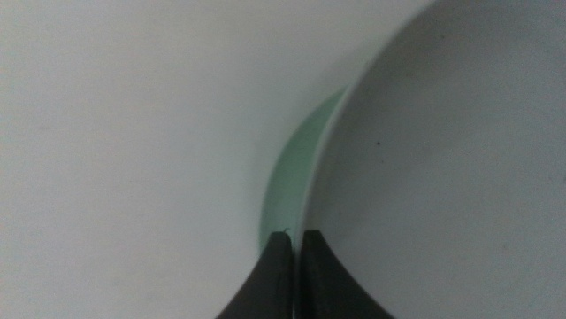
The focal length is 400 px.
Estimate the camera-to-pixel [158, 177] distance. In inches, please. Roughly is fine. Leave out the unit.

8

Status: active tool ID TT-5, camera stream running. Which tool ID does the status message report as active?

TT-5

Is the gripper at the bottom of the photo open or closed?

Nearly or fully closed

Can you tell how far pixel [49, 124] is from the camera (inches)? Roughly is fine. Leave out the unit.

8

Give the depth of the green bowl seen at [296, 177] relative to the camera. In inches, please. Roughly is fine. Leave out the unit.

9

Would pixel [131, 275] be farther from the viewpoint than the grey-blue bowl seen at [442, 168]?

yes

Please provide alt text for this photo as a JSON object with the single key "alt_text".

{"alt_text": "Blurry close-up of dark gripper tips at the edge of a large pale grey rounded object, with a green curved object partly hidden behind it on a pale surface."}

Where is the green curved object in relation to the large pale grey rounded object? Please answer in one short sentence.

The green object is partly hidden behind the left edge of the large pale grey object.

